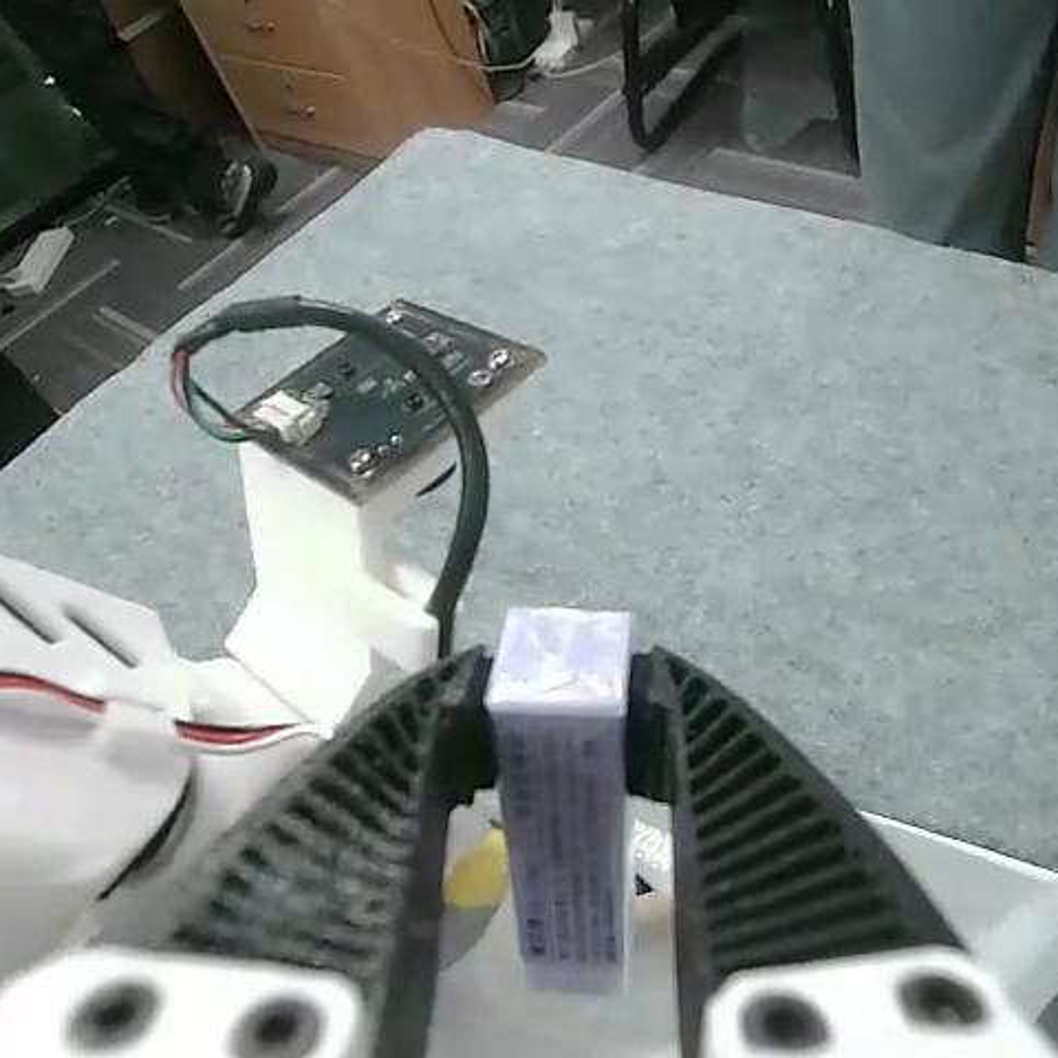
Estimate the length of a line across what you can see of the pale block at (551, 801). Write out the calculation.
True size ~ 1.7 cm
Edge pixels: (499, 801), (627, 801)
Size in the image = 627 - 499 = 128 px
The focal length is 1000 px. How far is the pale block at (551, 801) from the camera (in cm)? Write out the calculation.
Depth = focal length * true size / size in the image = 1000 * 1.7 / 128 = 13.3 cm
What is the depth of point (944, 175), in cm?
77.9
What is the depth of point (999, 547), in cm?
40.7
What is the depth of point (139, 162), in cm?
215.9
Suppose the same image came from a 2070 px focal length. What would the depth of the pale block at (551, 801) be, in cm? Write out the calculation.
Depth = focal length * true size / size in the image = 2070 * 1.7 / 128 = 27.5 cm
